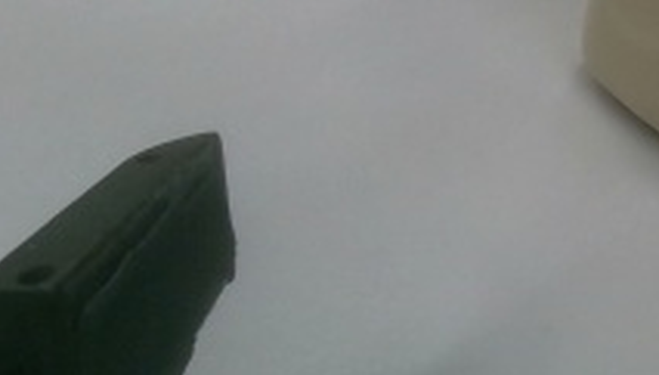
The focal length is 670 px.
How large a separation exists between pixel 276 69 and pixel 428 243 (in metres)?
0.085

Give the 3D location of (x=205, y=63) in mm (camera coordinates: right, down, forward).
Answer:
(-40, -42, 231)

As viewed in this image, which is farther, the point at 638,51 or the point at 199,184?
the point at 638,51

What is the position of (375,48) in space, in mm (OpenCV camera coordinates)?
(16, -49, 234)

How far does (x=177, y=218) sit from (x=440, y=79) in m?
0.154

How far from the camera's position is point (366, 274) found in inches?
6.89

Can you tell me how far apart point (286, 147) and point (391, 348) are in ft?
0.235

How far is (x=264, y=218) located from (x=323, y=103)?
0.047m

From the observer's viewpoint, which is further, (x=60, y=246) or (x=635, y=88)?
(x=635, y=88)

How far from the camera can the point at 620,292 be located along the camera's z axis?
0.165m

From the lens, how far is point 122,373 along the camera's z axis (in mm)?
73

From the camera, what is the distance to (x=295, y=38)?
0.239m

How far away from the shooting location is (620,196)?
185 mm

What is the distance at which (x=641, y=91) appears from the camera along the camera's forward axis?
18.7 centimetres

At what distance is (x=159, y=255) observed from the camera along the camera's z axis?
79 millimetres

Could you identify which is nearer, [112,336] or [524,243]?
[112,336]

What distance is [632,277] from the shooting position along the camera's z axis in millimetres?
168

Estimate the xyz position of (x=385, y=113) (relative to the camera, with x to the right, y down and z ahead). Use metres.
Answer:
(0.018, -0.024, 0.212)

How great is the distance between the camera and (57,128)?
215 millimetres

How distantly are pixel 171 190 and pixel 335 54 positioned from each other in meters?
0.157

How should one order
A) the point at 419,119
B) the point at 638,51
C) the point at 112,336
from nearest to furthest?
the point at 112,336, the point at 638,51, the point at 419,119

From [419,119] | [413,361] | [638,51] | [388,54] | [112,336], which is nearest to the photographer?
[112,336]

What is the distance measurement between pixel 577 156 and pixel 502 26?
0.068 meters
